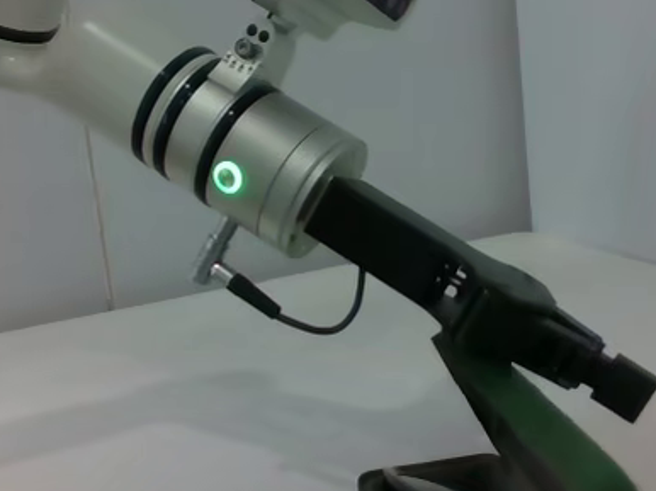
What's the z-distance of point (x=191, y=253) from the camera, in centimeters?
84.3 cm
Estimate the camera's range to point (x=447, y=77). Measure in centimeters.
89.5 cm
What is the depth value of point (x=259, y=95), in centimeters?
44.6 cm
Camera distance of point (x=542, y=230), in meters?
0.924 m
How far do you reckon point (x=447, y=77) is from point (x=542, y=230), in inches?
6.4 in
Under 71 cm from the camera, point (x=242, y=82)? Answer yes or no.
yes
